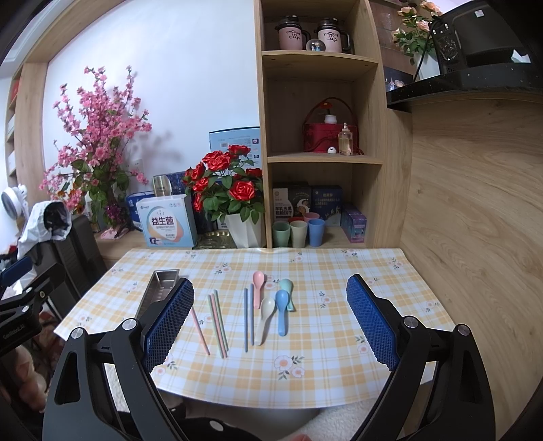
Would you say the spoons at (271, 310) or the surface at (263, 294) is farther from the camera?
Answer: The surface at (263, 294).
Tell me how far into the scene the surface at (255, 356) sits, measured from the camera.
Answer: 39.5 centimeters.
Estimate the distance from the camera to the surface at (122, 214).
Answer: 109.0 centimeters.
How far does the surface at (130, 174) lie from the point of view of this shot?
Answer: 107.6 centimeters.
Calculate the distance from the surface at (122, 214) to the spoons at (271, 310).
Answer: 112.4 centimeters.
